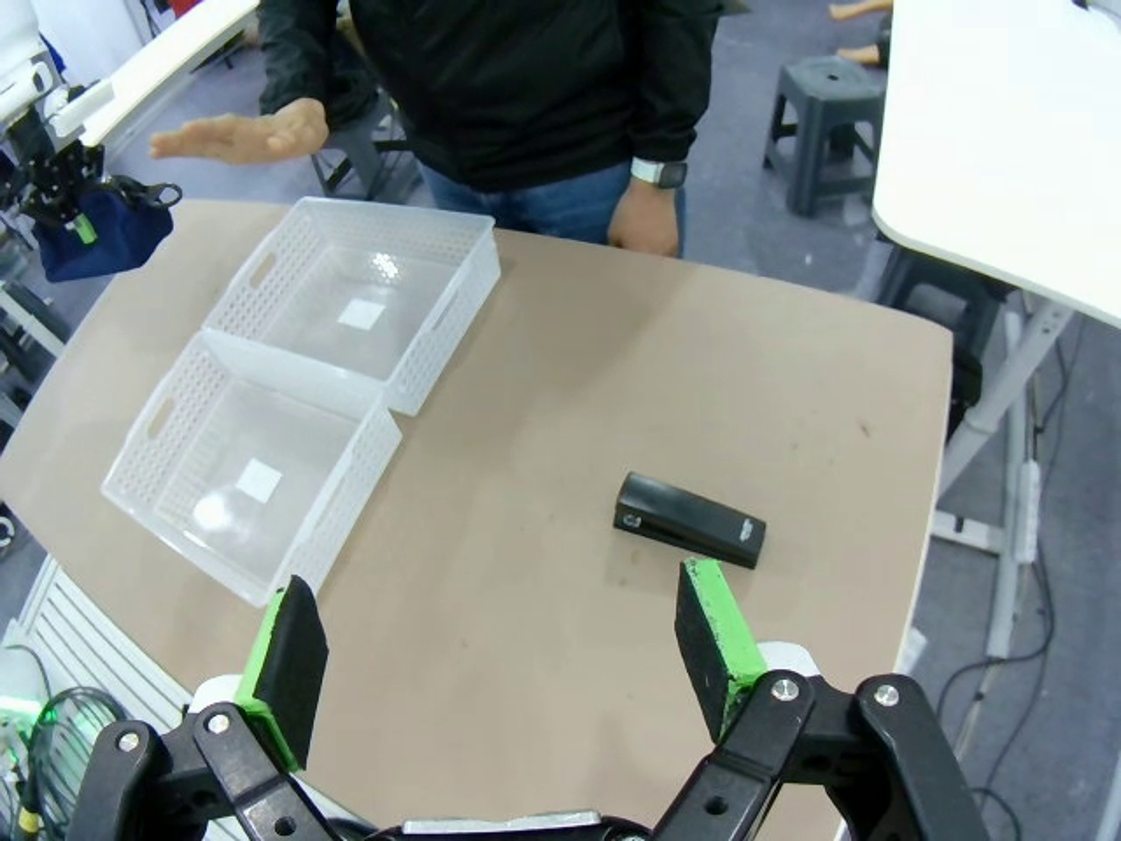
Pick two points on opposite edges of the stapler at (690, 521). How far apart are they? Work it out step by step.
Physical span: about 11.3 cm
Endpoints: (617, 497), (761, 545)
Span in pixels = sqrt((761 - 617)^2 + (545 - 497)^2) = 152 px
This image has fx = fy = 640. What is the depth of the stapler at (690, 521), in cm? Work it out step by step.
Depth = focal length * physical span / span in pixels = 640 * 11.3 / 152 = 47.6 cm
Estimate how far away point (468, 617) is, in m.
0.495
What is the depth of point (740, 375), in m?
0.555
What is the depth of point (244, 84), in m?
3.046
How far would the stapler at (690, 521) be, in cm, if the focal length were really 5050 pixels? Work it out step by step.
Depth = focal length * physical span / span in pixels = 5050 * 11.3 / 152 = 375.4 cm
